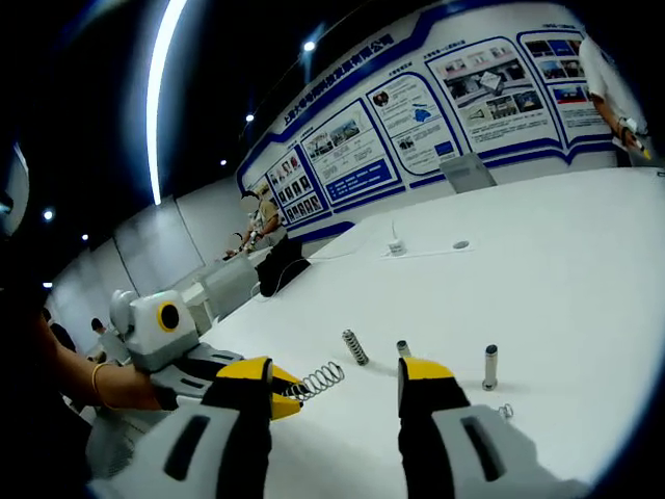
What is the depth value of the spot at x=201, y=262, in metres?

4.027

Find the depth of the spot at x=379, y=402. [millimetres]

201

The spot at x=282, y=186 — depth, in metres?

3.592

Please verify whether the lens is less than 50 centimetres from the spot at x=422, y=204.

no

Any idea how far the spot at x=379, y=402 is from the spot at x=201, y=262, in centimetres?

482.3

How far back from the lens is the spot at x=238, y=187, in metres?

4.699

